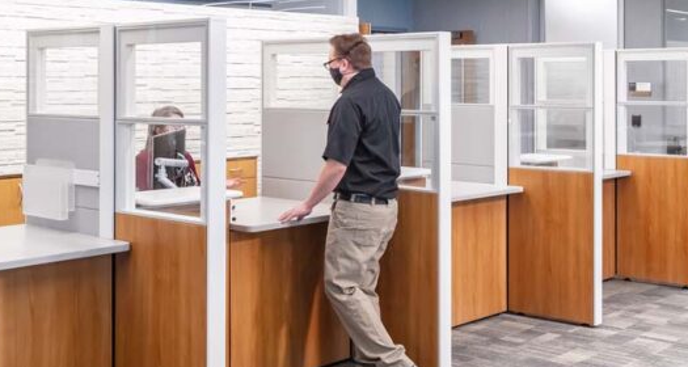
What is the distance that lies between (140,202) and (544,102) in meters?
2.56

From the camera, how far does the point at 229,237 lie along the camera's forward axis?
12.4 feet

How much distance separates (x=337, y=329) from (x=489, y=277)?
1.19 meters

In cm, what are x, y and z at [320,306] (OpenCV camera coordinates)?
(-10, 51, 418)

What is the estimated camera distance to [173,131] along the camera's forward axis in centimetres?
415

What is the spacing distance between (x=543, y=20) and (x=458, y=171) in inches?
171

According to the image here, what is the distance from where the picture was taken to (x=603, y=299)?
562 centimetres

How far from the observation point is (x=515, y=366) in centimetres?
427

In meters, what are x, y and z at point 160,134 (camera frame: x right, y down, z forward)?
(-0.74, -0.20, 4.07)

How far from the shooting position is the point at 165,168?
13.4 ft

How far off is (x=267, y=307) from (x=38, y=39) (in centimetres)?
133

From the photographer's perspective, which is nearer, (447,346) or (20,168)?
(447,346)

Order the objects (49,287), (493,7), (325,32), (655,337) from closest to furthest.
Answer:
(49,287), (655,337), (325,32), (493,7)

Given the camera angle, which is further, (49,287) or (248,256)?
(248,256)

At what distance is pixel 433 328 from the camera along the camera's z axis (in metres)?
3.99

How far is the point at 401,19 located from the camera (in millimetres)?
10341

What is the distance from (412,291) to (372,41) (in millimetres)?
1037

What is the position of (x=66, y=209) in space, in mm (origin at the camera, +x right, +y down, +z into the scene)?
(-964, 88, 3514)

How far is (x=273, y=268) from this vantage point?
3.96 meters

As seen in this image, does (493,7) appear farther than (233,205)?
Yes

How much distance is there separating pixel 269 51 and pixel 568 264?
1.86 metres

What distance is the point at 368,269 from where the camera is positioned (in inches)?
150

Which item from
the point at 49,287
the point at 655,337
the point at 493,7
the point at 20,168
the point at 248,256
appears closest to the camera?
the point at 49,287
